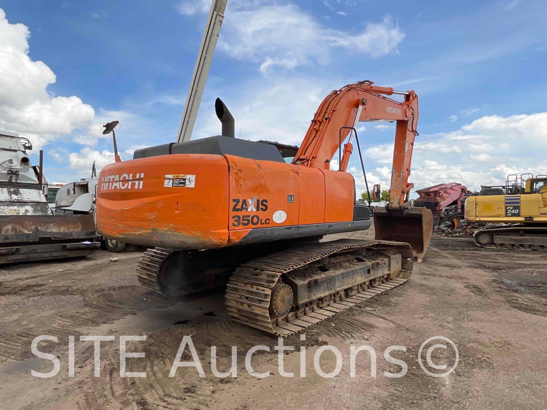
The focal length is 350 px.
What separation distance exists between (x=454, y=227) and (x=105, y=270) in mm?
13804

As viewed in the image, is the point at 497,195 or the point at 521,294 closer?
the point at 521,294

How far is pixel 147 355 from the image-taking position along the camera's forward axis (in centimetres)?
329

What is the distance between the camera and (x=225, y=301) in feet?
14.4

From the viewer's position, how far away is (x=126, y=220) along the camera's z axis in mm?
3529

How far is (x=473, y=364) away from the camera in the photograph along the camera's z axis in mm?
3127

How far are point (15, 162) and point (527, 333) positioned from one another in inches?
450

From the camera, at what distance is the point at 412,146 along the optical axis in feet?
25.2

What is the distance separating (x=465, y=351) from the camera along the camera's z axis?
339 centimetres

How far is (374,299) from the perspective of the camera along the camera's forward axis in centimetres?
524

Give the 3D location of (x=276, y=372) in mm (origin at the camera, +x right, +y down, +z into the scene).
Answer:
(27, 1420, 3010)

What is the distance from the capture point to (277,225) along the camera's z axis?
12.0 feet

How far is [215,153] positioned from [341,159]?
2.23 m

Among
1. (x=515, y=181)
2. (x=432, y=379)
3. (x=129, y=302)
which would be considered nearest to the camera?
(x=432, y=379)

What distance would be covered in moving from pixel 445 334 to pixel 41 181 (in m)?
10.2

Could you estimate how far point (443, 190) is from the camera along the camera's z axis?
57.1 ft

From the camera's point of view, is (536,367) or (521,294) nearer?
(536,367)

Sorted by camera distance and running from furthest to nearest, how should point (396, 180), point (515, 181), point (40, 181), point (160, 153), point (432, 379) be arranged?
point (515, 181) → point (40, 181) → point (396, 180) → point (160, 153) → point (432, 379)

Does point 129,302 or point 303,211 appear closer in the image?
point 303,211

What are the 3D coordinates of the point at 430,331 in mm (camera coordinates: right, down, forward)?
(1720, 1393, 3889)

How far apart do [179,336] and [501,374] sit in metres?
3.01

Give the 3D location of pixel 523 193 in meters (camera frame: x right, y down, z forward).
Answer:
(7.75, -0.35, 10.99)

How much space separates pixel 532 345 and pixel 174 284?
412 centimetres
